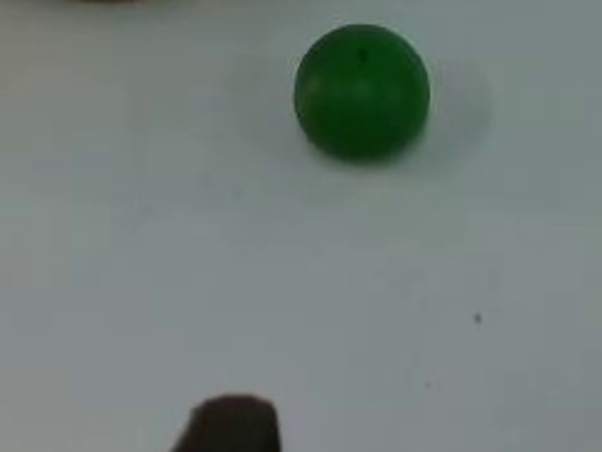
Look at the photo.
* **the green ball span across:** 41 mm
